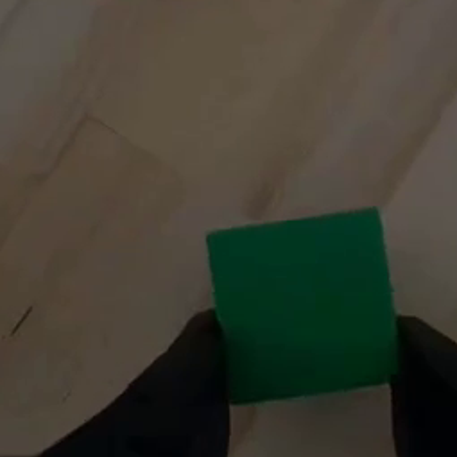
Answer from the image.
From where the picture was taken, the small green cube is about 0.10 m away.
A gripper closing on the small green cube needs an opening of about 0.03 m.
